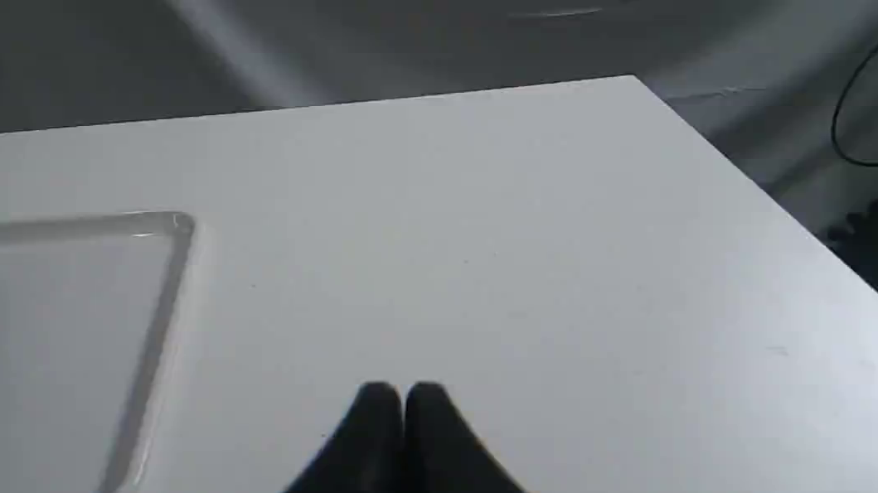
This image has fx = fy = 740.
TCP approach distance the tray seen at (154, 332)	0.261 m
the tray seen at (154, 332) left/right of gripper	Left
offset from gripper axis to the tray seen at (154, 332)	0.135 m to the left, 0.106 m down
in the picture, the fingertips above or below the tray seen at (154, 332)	Below
